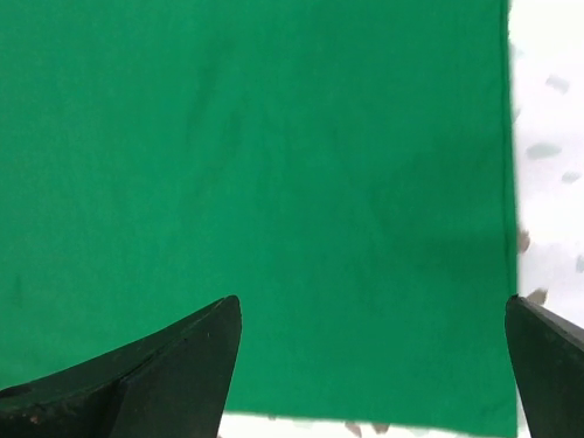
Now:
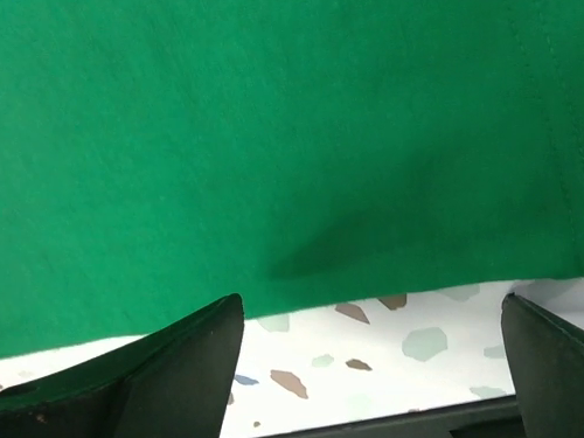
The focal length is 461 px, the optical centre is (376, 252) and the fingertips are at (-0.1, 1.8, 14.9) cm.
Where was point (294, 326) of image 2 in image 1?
[314, 428]
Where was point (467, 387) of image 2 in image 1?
out of view
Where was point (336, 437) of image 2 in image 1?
out of view
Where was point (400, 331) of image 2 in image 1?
out of view
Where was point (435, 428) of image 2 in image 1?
out of view
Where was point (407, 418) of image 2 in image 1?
out of view
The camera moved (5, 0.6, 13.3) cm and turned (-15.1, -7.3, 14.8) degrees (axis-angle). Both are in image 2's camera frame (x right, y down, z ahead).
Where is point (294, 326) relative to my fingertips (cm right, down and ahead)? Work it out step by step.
Match in image 1: (314, 428)
Lens distortion: small
Corrected for the turn = (314, 428) rotated by (15.1, 7.3, -14.8) degrees = (404, 301)
Parallax in x = 404 − 294 = 110 px
Pixels from centre = 404 − 376 = 28 px
Depth = (focal length × move right − pixels from centre × move ahead) ÷ parallax = (461 × 5 − 28 × 13.3) ÷ 110 = (2305 − 372.4) ÷ 110 = 1932.6 ÷ 110 = 17.6 cm
Right of the camera = (x − centre x) × depth ÷ focal length = (294 − 376) × 17.6 ÷ 461 = -3.1 cm
Down from the camera = (y − centre y) × depth ÷ focal length = (326 − 252) × 17.6 ÷ 461 = 2.8 cm
From the fingertips = (right, down, depth) − fingertips = (-3.1, 2.8, 17.6) − (-0.1, 1.8, 14.9) = (-3.0, 1.0, 2.7) cm
Would the fingertips close on that exact spot? no
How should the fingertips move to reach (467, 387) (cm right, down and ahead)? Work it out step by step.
Match in image 1: out of view, so can't triangulate
Estimated depth ≈ 17.7 cm
Right of the camera = (x − centre x) × depth ÷ focal length = (467 − 376) × 17.7 ÷ 461 = 3.5 cm
Down from the camera = (y − centre y) × depth ÷ focal length = (387 − 252) × 17.7 ÷ 461 = 5.2 cm
From the fingertips = (right, down, depth) − fingertips = (3.5, 5.2, 17.7) − (-0.1, 1.8, 14.9) = (3.6, 3.4, 2.8) cm
Would the fingertips close on that exact spot? no
